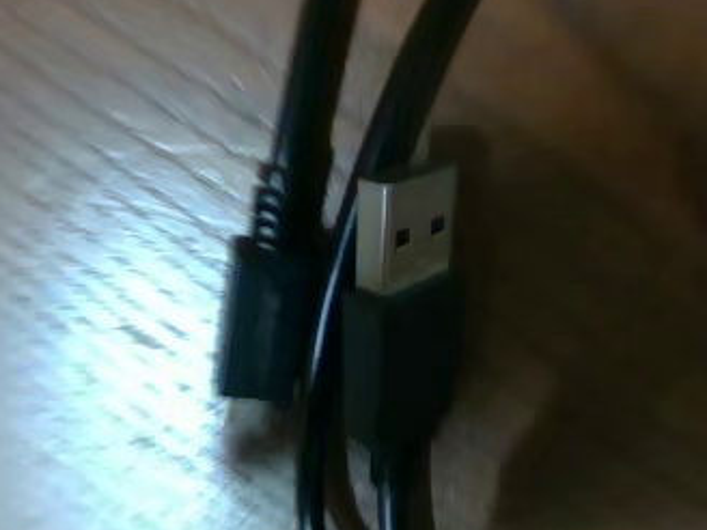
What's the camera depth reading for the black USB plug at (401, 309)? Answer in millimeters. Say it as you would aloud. Eighty-four millimetres.
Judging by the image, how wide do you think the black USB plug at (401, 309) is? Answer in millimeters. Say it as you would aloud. Sixteen millimetres.
